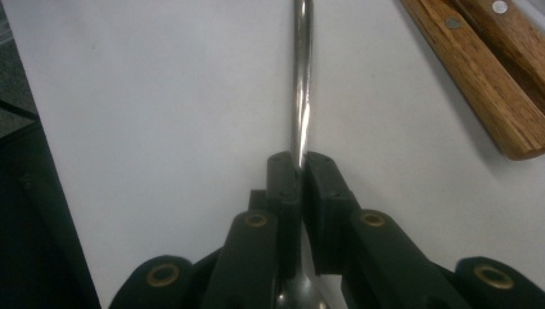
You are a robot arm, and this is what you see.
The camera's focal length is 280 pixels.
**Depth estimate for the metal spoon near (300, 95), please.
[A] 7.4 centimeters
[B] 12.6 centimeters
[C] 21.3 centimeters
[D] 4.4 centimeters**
B

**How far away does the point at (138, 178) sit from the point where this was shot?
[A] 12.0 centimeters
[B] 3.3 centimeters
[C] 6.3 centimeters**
A

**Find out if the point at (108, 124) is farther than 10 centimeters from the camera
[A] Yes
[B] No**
A

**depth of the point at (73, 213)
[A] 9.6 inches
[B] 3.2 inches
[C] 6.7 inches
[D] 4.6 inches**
D

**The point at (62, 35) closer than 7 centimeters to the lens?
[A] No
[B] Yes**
A

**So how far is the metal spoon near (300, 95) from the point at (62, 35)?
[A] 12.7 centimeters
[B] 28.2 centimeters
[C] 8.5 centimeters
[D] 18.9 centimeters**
A

